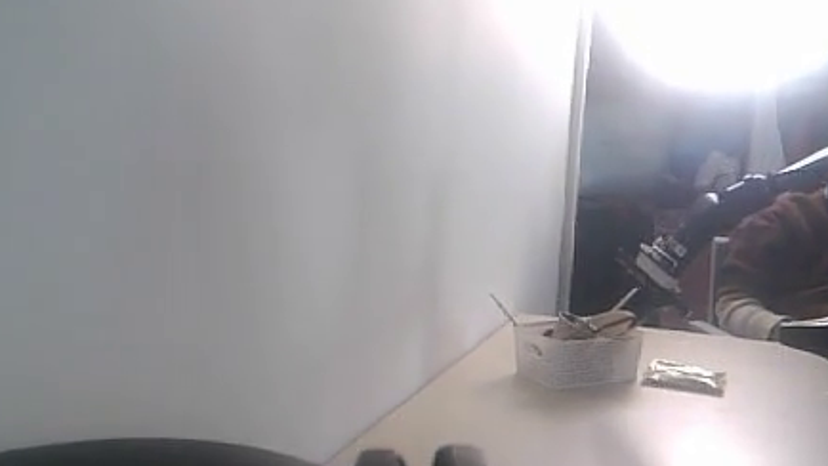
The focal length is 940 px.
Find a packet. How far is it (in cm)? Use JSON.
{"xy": [683, 379], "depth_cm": 140.5}
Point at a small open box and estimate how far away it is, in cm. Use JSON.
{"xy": [577, 354], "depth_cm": 134.8}
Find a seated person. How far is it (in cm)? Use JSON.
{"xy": [807, 251], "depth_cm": 181.9}
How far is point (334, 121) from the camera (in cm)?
99.3
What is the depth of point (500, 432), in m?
1.185
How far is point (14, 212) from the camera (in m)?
0.592
